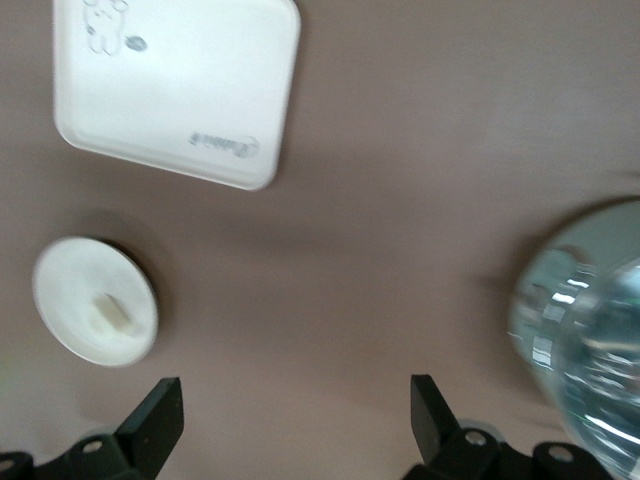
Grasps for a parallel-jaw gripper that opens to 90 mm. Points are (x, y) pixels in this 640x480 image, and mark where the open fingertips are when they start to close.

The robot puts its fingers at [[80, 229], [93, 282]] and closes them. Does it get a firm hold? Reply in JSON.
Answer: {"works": true}

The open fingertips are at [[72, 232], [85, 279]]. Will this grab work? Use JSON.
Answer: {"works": true}

